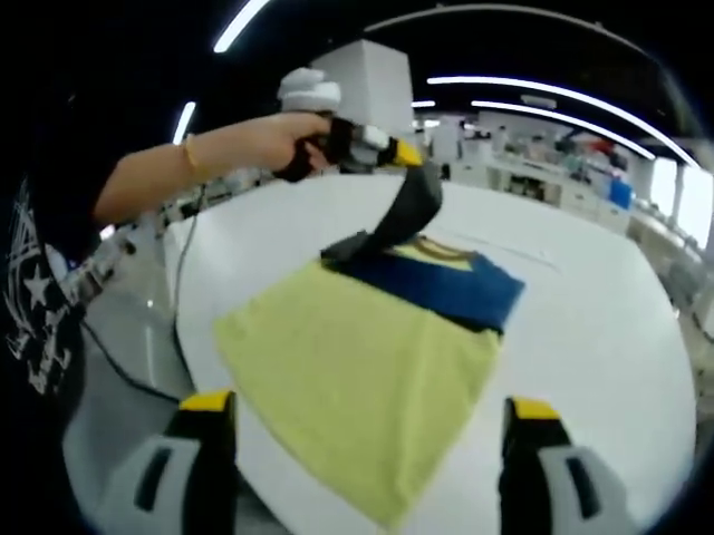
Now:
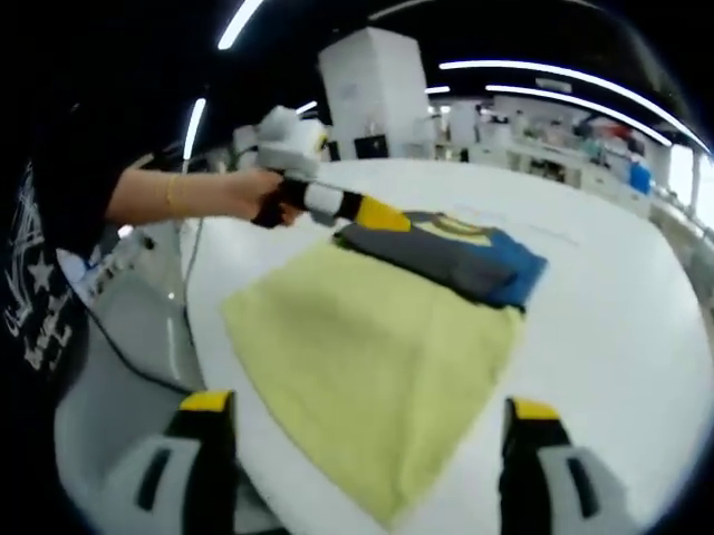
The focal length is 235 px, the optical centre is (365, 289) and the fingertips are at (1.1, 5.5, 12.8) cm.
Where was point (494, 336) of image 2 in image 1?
[474, 358]
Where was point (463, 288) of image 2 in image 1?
[444, 311]
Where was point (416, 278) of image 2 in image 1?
[400, 301]
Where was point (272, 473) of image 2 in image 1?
[271, 481]
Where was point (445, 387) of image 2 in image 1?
[431, 404]
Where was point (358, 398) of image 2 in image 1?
[351, 414]
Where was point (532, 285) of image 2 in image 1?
[510, 308]
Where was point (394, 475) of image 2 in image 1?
[391, 480]
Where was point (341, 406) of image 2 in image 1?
[336, 421]
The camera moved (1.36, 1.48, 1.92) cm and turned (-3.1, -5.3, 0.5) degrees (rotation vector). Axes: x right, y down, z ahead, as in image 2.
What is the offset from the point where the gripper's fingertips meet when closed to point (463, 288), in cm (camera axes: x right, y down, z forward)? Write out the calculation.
Same point in image 1: (444, 311)
Lens distortion: too large to triangulate
Depth: about 26.9 cm
Right of the camera: about 12.0 cm
Down from the camera: about -0.2 cm
Offset = (right, down, depth) - fingertips = (12.0, -0.2, 26.9) - (1.1, 5.5, 12.8) = (10.9, -5.7, 14.1) cm
If I closed now, would that point be between the fingertips? no
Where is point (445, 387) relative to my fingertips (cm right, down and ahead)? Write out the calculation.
Same point in image 1: (431, 404)
Lens distortion: too large to triangulate
Depth: about 18.2 cm
Right of the camera: about 7.0 cm
Down from the camera: about 8.5 cm
Offset = (right, down, depth) - fingertips = (7.0, 8.5, 18.2) - (1.1, 5.5, 12.8) = (5.9, 3.0, 5.4) cm
If I closed now, would that point be between the fingertips? no
